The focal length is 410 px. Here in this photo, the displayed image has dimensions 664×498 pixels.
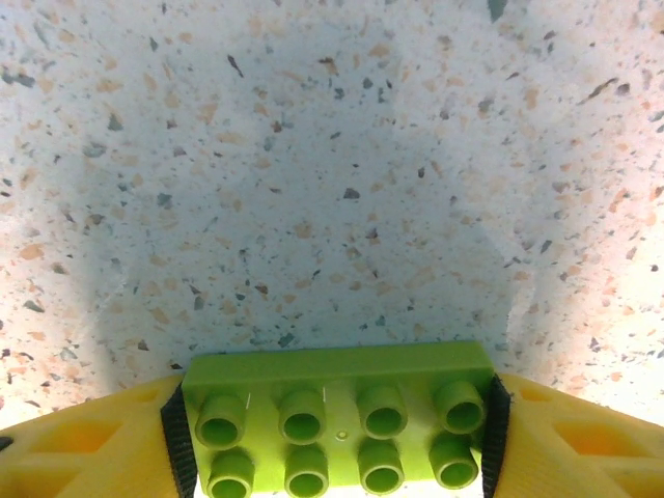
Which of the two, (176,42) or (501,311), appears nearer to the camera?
(176,42)

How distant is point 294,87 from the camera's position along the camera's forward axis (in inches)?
2.75

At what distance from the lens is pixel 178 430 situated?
7.6cm

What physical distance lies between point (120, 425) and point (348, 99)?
0.069 metres

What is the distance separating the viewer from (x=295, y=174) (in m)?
0.075

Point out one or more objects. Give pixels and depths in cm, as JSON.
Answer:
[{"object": "lime green brick", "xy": [337, 415], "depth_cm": 8.6}]

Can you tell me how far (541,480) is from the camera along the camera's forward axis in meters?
0.061

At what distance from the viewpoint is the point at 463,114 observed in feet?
0.238

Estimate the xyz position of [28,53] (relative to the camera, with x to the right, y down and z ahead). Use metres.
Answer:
(-0.050, -0.032, 0.066)

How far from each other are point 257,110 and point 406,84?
0.087 feet

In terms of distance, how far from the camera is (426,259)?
3.25 inches

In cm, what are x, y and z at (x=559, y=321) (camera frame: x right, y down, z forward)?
(5.1, 1.6, 8.9)

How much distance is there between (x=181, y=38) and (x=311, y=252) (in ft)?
0.144

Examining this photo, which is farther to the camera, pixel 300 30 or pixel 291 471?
pixel 291 471

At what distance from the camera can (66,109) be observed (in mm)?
69

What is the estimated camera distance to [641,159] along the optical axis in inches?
3.03

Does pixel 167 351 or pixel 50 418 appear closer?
pixel 50 418

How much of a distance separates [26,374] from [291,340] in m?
0.059
